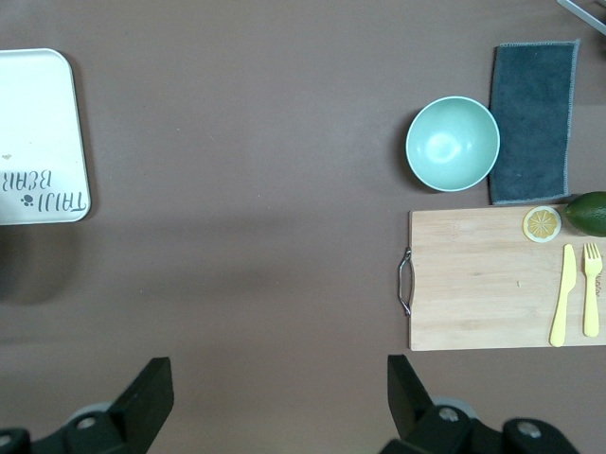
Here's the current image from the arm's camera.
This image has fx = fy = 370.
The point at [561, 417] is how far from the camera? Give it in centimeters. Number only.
63.4
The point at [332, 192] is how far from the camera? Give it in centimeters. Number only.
58.5
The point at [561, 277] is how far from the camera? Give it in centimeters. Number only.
58.9
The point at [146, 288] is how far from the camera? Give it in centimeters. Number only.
61.7
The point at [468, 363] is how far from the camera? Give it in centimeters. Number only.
62.2
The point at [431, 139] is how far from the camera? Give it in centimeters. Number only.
55.9
